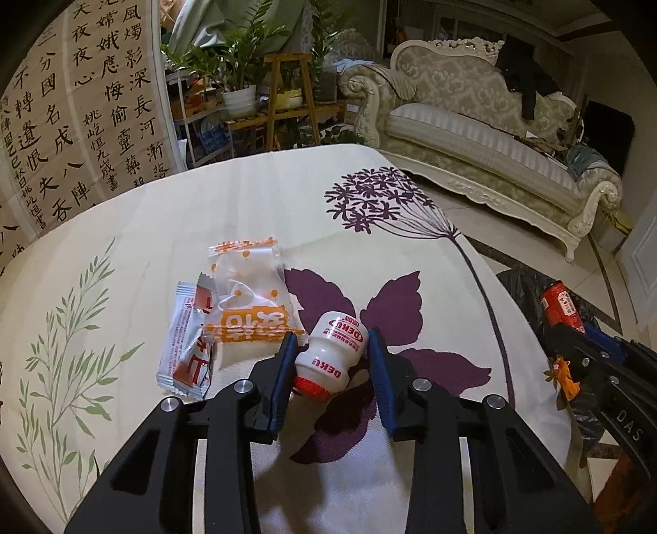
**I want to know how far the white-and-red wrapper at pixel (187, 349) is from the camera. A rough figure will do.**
0.11 m.

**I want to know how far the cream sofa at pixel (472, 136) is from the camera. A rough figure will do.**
1.05 m.

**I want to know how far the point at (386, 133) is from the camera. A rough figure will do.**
1.29 m.

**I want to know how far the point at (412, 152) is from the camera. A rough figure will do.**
1.30 m.

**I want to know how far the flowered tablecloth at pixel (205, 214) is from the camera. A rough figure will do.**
0.21 m.

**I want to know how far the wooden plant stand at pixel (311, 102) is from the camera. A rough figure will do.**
0.93 m.

